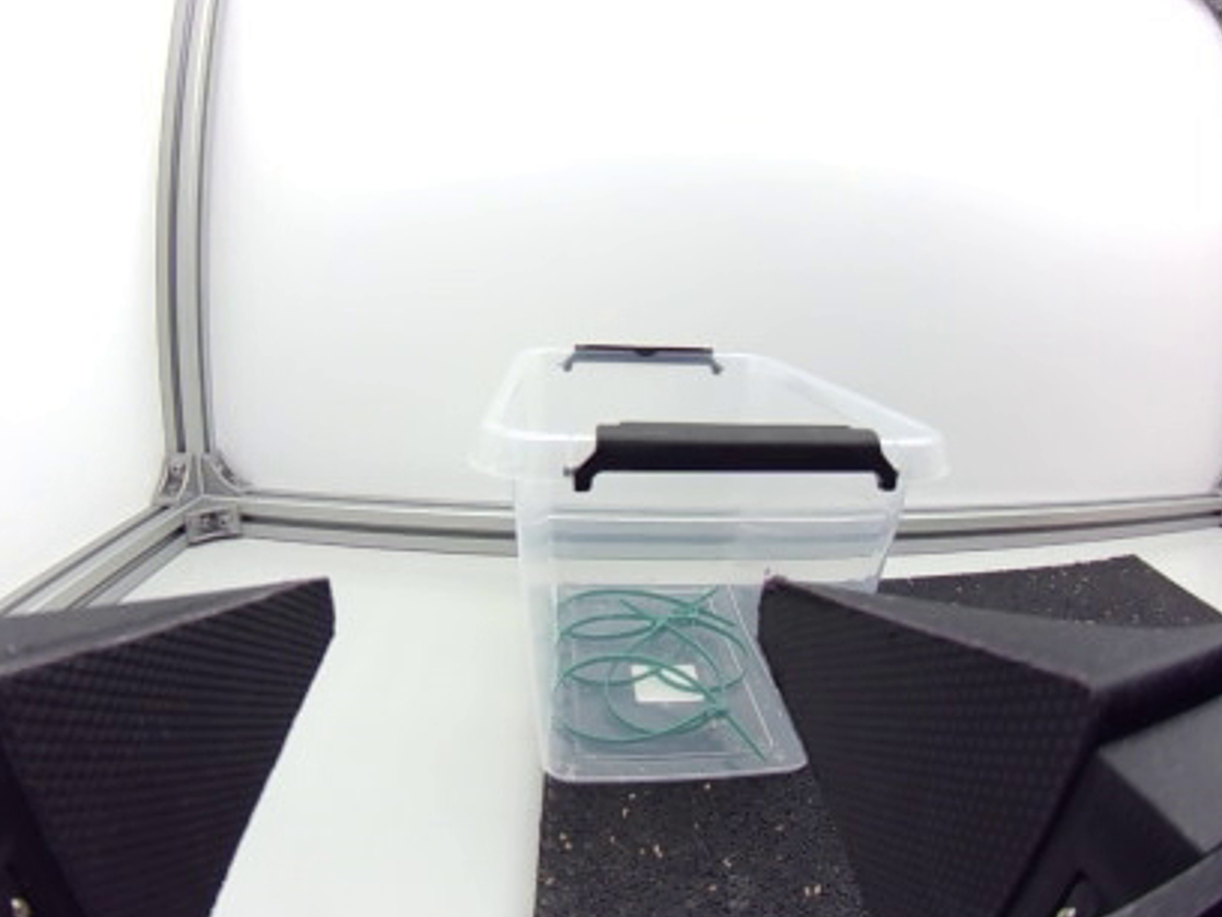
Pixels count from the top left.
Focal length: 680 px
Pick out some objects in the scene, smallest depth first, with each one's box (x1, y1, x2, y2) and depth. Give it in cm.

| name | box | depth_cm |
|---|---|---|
| clear plastic container | [473, 348, 946, 782] | 24.3 |
| green cable | [557, 587, 764, 758] | 26.6 |

